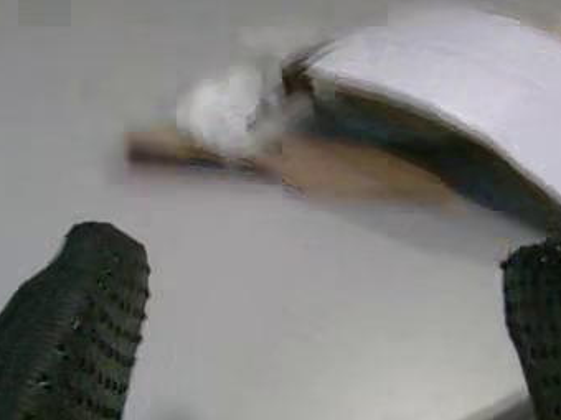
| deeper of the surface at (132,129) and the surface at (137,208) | surface at (132,129) |
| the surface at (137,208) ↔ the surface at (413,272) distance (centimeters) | 11.5 |
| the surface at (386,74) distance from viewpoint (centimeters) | 29.3 |
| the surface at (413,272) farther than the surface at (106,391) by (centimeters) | 18.1 |
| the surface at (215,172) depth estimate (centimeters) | 30.5 |
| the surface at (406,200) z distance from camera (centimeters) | 30.4 |
